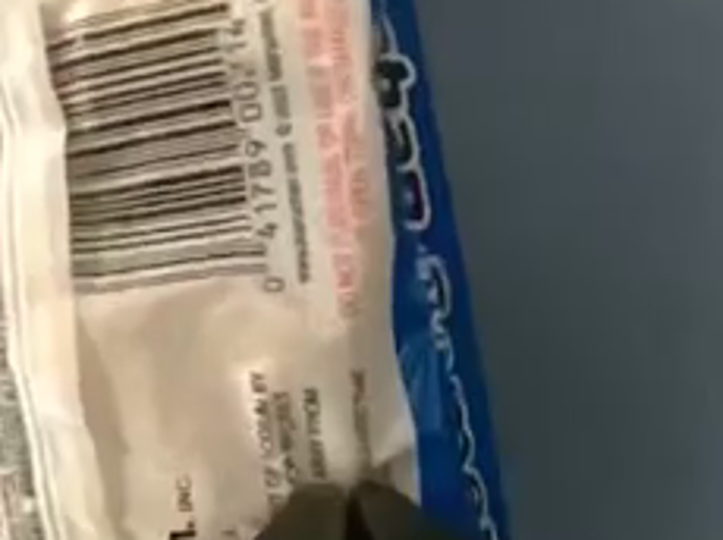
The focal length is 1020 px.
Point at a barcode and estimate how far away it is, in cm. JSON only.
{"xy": [136, 61], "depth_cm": 10.0}
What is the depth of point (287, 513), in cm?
9.6
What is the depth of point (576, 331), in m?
0.120
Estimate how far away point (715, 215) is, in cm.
11.6
